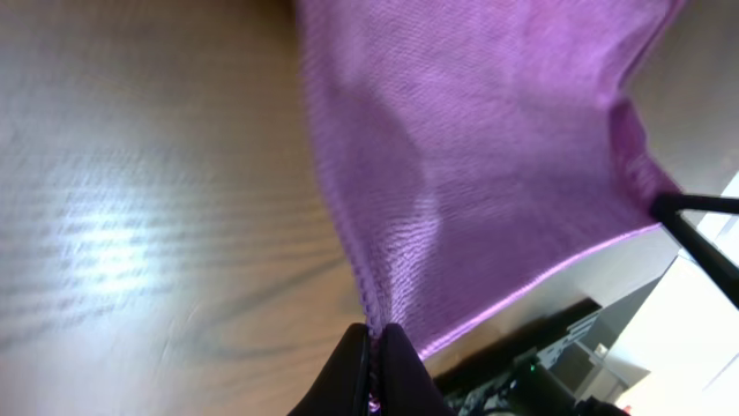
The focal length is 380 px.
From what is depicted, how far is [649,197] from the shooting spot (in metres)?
0.237

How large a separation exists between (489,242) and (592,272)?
1.286 feet

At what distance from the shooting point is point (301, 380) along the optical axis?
0.853 ft

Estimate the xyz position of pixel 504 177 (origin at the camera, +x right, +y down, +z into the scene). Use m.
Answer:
(0.077, -0.018, 0.219)

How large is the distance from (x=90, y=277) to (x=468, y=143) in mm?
182

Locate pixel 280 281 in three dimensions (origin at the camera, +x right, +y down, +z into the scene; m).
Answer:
(-0.049, 0.039, 0.200)

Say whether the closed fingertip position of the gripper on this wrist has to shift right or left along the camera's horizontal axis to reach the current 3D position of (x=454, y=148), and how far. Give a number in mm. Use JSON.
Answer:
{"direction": "right", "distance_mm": 44}

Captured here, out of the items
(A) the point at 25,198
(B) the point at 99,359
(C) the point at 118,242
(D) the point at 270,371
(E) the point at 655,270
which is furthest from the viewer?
(E) the point at 655,270

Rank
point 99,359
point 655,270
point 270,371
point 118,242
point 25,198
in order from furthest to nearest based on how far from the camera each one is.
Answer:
1. point 655,270
2. point 270,371
3. point 99,359
4. point 118,242
5. point 25,198

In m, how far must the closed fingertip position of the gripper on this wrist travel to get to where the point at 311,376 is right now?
0.193

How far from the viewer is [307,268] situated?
206 millimetres

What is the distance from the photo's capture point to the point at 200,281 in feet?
0.565

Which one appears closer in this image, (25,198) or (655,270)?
(25,198)

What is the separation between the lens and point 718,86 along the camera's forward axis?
1.338ft

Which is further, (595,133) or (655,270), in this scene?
(655,270)

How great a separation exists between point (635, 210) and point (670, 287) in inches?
124.03

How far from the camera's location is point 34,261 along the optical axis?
13.0 centimetres

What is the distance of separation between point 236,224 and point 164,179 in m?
0.037

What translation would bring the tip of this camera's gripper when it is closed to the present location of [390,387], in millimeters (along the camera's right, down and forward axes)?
(4, -4, -33)

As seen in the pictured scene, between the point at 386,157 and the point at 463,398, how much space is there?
0.330 meters

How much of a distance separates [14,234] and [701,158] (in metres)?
0.702

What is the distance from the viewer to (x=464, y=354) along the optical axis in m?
0.400

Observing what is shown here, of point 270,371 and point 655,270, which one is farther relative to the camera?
point 655,270

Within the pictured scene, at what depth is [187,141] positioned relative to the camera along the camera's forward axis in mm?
137

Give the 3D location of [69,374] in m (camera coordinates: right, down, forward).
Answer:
(-0.131, 0.072, 0.160)

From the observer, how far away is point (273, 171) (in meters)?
0.163

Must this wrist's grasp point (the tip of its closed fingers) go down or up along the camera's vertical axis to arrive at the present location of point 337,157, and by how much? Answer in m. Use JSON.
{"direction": "up", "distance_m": 0.057}
